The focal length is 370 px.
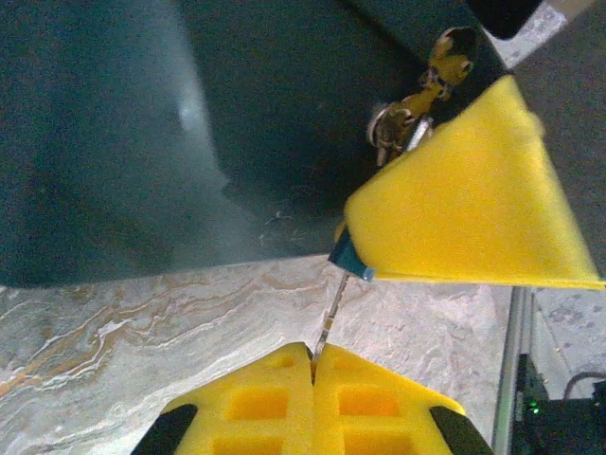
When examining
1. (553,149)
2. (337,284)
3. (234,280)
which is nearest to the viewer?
(553,149)

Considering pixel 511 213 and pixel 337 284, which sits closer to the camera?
pixel 511 213

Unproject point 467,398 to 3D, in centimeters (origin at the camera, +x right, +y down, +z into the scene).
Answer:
(13.9, 14.8, 32.0)

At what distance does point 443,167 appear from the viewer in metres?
0.065

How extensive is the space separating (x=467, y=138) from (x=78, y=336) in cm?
12.8

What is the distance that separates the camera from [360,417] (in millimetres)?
61

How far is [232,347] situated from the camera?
0.163m

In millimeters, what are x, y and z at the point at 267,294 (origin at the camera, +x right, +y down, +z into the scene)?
(-20, 34, 189)

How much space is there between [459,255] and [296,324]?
0.469ft

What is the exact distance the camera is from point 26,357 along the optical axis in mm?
109

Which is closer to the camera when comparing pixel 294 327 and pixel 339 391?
pixel 339 391

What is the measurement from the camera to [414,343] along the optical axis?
0.283 m

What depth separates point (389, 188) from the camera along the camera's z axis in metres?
0.070

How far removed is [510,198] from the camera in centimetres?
6.1

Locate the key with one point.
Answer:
(336, 300)

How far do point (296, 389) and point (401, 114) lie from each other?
0.225 ft

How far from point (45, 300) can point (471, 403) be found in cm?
33.0

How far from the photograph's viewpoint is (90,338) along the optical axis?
0.123 metres
